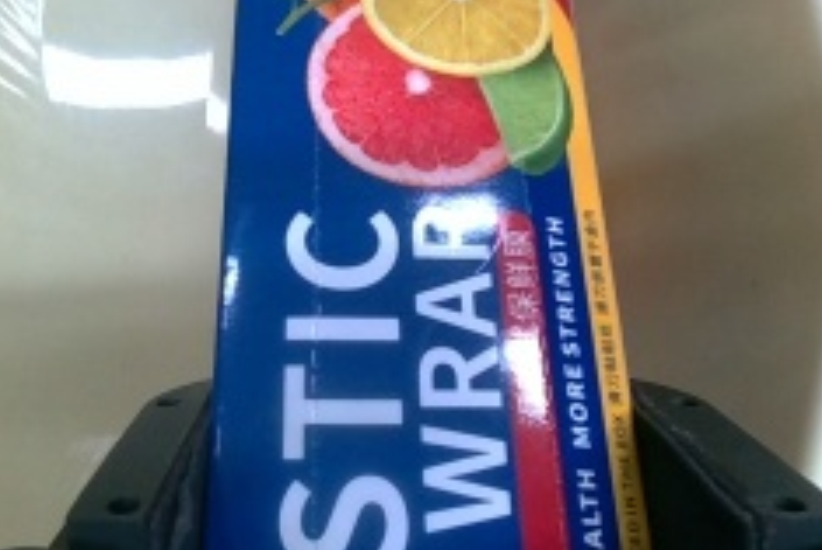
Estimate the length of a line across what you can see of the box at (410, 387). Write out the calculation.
Real span ≈ 4.8 cm
Edges: (218, 387), (624, 387)
Span in the image = 624 − 218 = 406 px
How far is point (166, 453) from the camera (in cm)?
8.1
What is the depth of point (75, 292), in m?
0.22
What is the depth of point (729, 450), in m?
0.08
